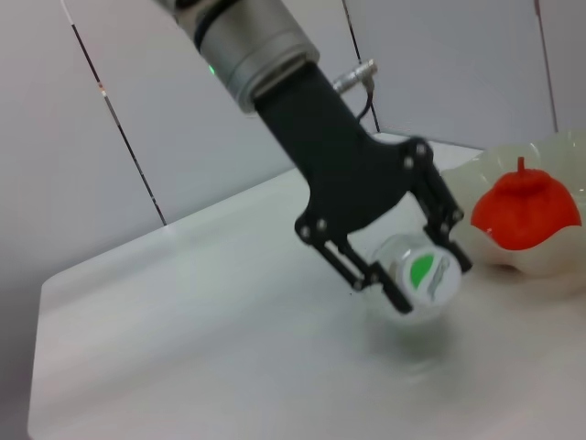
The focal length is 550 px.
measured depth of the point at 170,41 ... 32.9 inches
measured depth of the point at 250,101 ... 12.9 inches
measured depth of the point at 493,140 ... 28.7 inches
